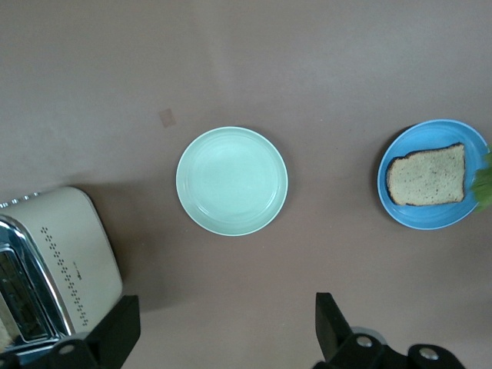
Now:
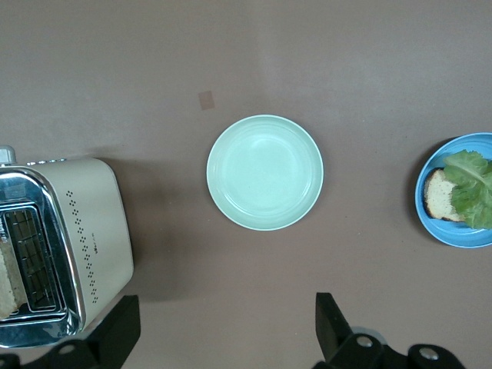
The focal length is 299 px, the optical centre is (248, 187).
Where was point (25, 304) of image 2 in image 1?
[19, 336]
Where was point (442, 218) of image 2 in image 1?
[406, 204]
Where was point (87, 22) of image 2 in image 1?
[39, 55]
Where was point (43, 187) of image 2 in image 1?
[16, 230]
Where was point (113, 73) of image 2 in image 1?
[73, 102]
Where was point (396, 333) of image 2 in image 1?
[376, 313]
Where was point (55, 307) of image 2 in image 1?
[47, 335]
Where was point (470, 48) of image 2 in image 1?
[415, 38]
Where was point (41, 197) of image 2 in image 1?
[15, 239]
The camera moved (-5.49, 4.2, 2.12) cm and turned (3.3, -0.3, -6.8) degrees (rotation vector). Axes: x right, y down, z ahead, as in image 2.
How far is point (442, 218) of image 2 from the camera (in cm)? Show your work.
Match in image 1: (406, 204)
Lens distortion: small
With the camera's turn undone = (406, 204) rotated by (-3.3, 0.3, 6.8) degrees = (405, 240)
Parallax in x = 405 - 442 = -37 px
Pixels from centre = 405 - 248 = 157 px
Depth = (focal length * move right - pixels from centre * move ahead) / parallax = (299 * (-5.49) - 157 * 2.12) / (-37) = (-1641.51 - 332.84) / (-37) = -1974.35 / (-37) = 53.4 cm
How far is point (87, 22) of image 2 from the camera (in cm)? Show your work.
Match in image 1: (39, 55)
Lens distortion: small
With the camera's turn undone = (39, 55) rotated by (-3.3, 0.3, 6.8) degrees = (62, 53)
Parallax in y = 53 - 22 = 31 px
Pixels from centre = 53 - 187 = -134 px
Depth = (focal length * move down - pixels from centre * move ahead) / parallax = (299 * 4.2 - (-134) * 2.12) / 31 = (1255.8 - (-284.08)) / 31 = 1539.88 / 31 = 49.7 cm
